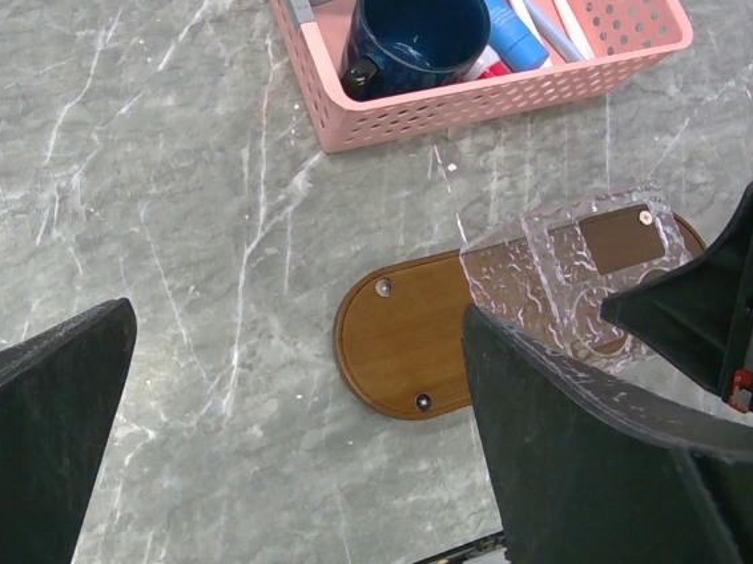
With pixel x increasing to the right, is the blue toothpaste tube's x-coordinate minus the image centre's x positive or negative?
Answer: Positive.
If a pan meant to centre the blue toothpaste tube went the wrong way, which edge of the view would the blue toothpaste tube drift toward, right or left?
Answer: Right.
